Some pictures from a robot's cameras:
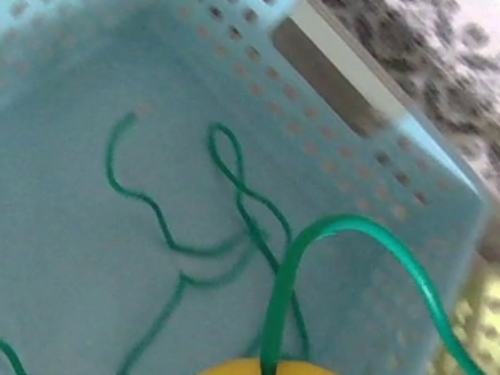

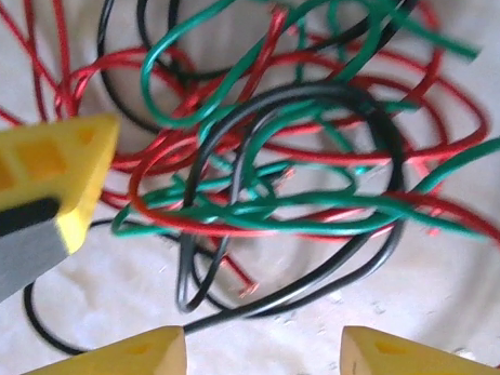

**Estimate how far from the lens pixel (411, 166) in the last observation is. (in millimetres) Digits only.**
133

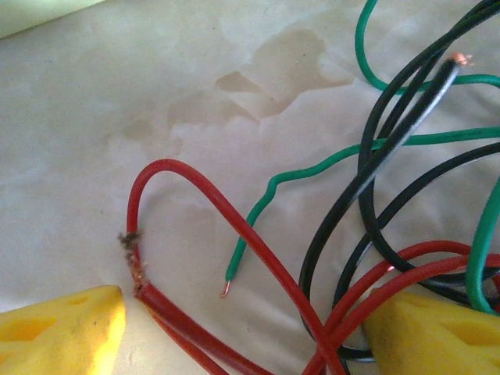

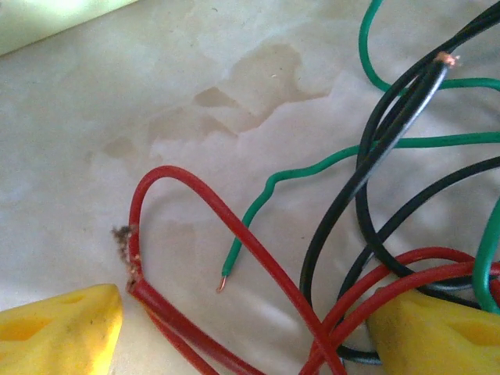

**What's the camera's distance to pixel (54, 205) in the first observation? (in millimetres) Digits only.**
278

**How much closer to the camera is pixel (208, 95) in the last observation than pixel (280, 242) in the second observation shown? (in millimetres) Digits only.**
46

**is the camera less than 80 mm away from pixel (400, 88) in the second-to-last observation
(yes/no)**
no

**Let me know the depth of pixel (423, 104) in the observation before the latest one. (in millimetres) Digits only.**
66

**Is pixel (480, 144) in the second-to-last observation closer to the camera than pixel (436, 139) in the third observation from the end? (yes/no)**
yes

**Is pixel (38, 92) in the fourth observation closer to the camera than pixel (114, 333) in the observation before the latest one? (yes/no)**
no

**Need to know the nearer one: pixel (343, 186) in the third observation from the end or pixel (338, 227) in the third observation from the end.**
pixel (338, 227) in the third observation from the end

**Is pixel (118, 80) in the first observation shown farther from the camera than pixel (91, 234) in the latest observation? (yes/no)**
yes

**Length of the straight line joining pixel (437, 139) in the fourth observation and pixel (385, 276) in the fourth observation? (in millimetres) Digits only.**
49

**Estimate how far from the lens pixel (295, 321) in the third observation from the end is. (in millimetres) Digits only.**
155

